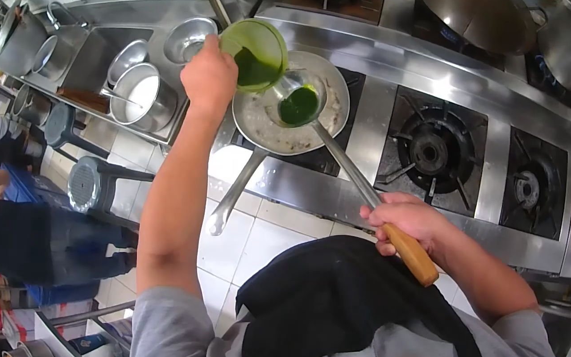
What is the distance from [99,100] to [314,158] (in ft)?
4.035

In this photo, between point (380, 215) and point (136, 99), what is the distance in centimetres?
72.8

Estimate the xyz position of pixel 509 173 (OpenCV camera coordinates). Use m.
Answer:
(0.659, 0.010, 0.610)

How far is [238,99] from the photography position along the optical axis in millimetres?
681

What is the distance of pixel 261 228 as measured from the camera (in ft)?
5.011

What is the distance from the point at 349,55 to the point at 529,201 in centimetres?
79.7

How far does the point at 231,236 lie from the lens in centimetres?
156.5

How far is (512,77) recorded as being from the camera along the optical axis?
560mm

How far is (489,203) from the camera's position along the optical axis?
607 mm

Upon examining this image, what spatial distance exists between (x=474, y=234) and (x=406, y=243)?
1.559 ft

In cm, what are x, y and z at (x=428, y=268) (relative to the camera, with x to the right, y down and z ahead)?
(17.0, 11.3, 28.7)

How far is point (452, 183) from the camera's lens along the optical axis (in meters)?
0.658

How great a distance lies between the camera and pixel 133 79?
0.683 m

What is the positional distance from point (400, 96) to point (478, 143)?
0.906 feet

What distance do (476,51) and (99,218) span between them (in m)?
1.769

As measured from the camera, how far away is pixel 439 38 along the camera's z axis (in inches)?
25.55

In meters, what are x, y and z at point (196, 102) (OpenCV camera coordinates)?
(-0.142, -0.119, 0.411)

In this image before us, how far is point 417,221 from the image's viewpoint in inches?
12.68
